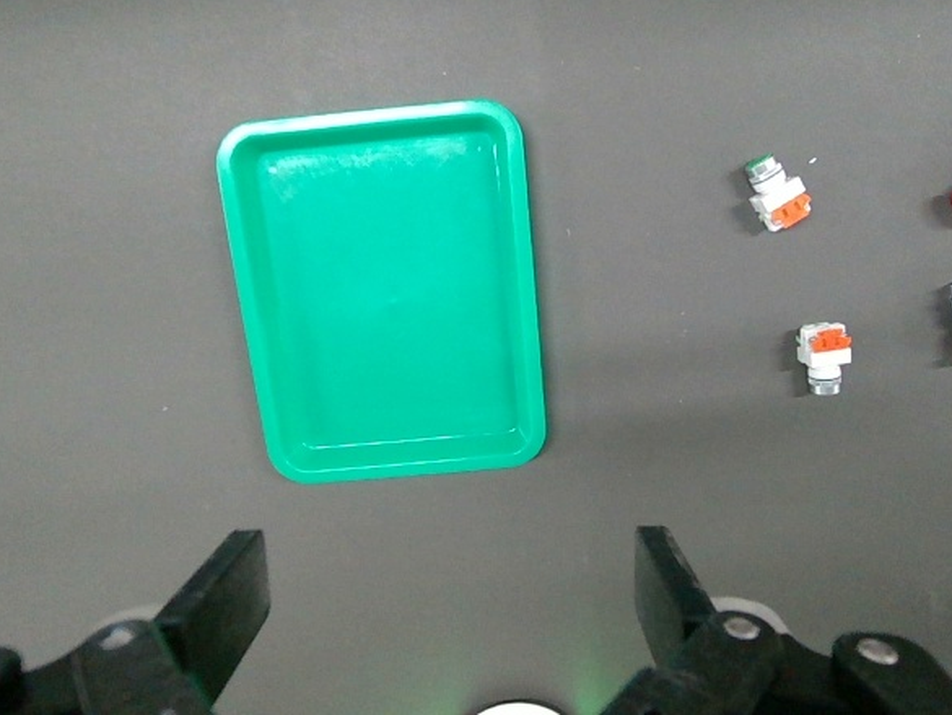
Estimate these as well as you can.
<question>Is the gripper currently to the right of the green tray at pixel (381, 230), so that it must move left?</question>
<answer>yes</answer>
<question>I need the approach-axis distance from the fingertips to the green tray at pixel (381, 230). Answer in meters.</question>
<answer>0.42 m</answer>
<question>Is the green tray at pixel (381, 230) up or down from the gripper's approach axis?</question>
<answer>up</answer>
